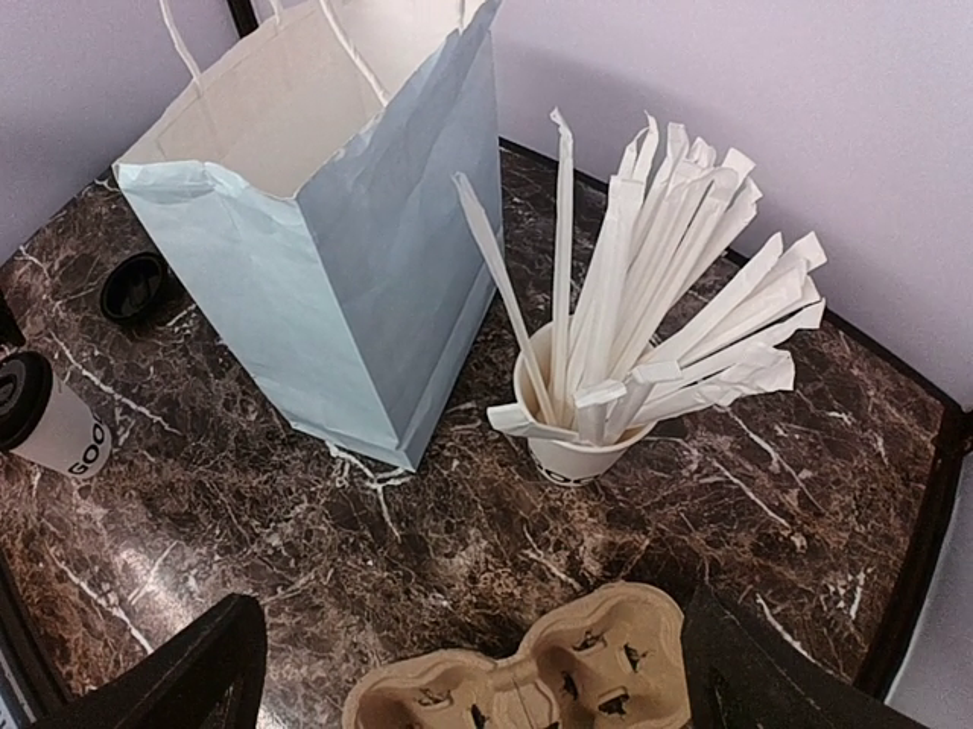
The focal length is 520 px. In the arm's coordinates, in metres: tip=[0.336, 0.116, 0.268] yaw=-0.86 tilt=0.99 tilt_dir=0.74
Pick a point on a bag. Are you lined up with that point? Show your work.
Bag: pixel (350, 258)
Going straight down, the gripper lands at: (489, 643)
Gap right in the picture ≈ -0.049 m
Gap up in the picture ≈ 0.132 m
Picture right, in the arm's axes = (cos(yaw), sin(yaw)) = (cos(-0.86), sin(-0.86)) = (0.652, -0.758)
Picture up, in the arm's axes = (-sin(yaw), cos(yaw)) = (0.758, 0.652)
Move = gap right × picture right + gap up × picture up = -0.049 × (0.652, -0.758) + 0.132 × (0.758, 0.652) = (0.068, 0.123) m
New position = tip + move = (0.336, 0.116) + (0.068, 0.123) = (0.404, 0.239) m
Distance to move = √(0.068² + 0.123²) = 0.141 m
Lined up (within 0.02 m)? 0.141 ≥ 0.02, so no
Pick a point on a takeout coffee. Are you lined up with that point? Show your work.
Takeout coffee: pixel (44, 418)
Going straight down, the gripper lands at: (489, 643)
Gap right in the picture ≈ -0.341 m
Gap up in the picture ≈ 0.121 m
Picture right, in the arm's axes = (cos(yaw), sin(yaw)) = (cos(-0.86), sin(-0.86)) = (0.652, -0.758)
Picture up, in the arm's axes = (-sin(yaw), cos(yaw)) = (0.758, 0.652)
Move = gap right × picture right + gap up × picture up = -0.341 × (0.652, -0.758) + 0.121 × (0.758, 0.652) = (-0.131, 0.337) m
New position = tip + move = (0.336, 0.116) + (-0.131, 0.337) = (0.205, 0.453) m
Distance to move = √((-0.131)² + 0.337²) = 0.362 m
Lined up (within 0.02 m)? 0.362 ≥ 0.02, so no
